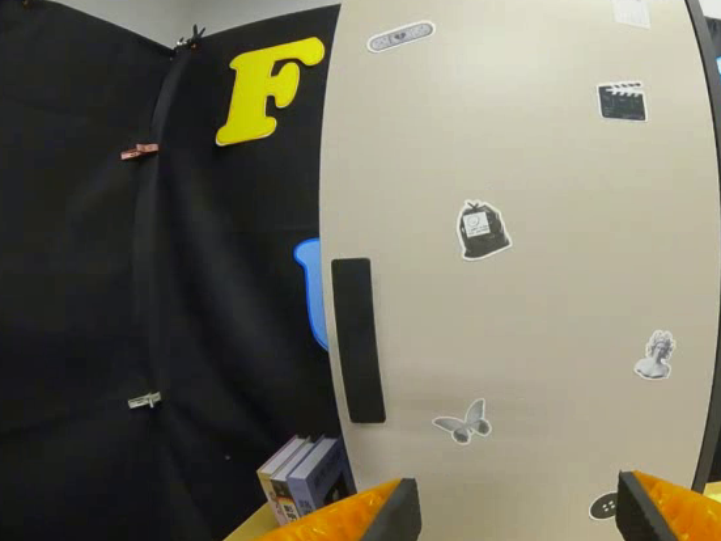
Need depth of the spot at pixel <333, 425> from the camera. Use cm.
Approximately 88 cm
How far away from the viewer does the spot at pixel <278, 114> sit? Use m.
Approximately 0.88 m
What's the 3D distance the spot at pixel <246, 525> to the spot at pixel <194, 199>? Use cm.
Approximately 82 cm
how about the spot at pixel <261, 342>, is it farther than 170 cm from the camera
No
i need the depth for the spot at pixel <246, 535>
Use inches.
Approximately 27 in
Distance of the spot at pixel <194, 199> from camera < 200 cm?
Yes
